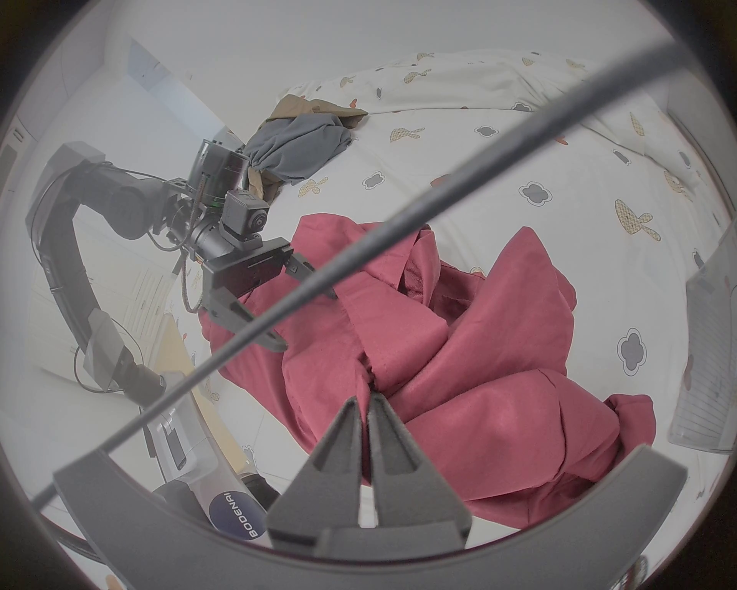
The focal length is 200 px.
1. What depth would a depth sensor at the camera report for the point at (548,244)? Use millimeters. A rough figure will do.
180 mm
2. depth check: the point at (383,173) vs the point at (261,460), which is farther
the point at (383,173)
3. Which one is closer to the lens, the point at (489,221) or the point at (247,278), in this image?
the point at (247,278)
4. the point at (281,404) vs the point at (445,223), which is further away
the point at (445,223)
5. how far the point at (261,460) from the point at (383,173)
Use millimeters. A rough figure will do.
537 mm
